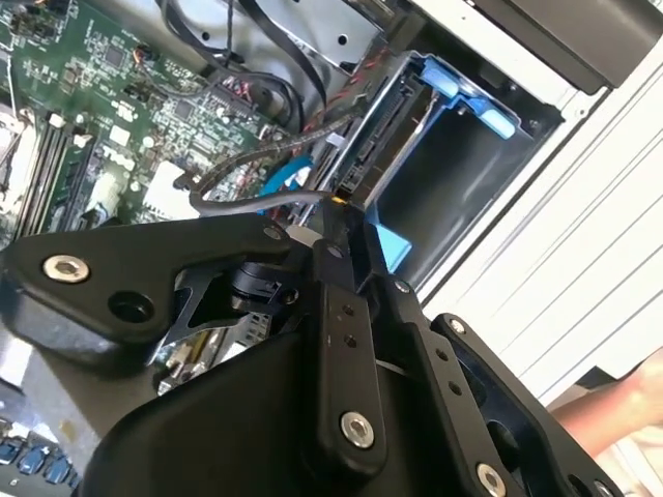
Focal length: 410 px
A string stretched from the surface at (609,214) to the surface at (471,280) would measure one hundred twenty-eight millimetres.
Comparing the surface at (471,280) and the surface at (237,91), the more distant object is the surface at (471,280).
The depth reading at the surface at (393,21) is one hundred forty-one millimetres.
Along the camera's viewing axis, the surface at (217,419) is sixty-four millimetres out.
